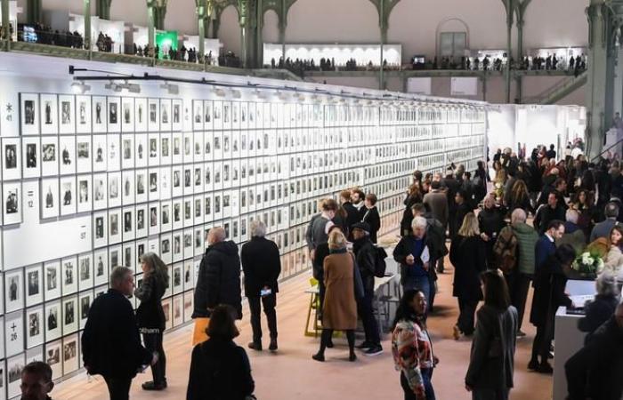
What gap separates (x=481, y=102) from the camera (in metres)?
36.5

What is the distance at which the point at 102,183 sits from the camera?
10.5 m

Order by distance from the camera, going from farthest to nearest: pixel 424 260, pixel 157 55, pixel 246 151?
pixel 157 55, pixel 246 151, pixel 424 260

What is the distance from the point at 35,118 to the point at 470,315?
20.0 ft

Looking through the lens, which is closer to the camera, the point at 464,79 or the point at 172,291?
the point at 172,291

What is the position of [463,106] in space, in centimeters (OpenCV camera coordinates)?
(528, -327, 3228)

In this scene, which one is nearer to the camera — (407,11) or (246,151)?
(246,151)

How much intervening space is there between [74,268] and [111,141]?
5.23ft

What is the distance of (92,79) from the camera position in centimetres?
995

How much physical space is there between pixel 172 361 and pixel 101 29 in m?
32.9

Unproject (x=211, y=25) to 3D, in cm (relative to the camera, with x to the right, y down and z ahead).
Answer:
(-601, -1050, 5572)

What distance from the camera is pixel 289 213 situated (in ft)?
53.9

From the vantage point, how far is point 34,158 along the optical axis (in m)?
9.20

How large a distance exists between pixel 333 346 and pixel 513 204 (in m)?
5.31

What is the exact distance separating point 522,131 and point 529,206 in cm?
2710

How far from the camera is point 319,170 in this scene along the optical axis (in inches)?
707

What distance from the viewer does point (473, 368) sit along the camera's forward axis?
7.44m

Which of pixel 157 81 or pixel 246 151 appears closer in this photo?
pixel 157 81

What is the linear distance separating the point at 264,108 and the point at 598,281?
27.2 ft

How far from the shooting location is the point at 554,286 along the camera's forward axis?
1016 centimetres

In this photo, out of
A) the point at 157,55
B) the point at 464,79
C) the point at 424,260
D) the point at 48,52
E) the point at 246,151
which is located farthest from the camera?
the point at 464,79

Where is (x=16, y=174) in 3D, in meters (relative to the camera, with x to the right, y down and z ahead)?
(-2.83, -0.24, 8.91)

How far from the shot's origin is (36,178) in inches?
364
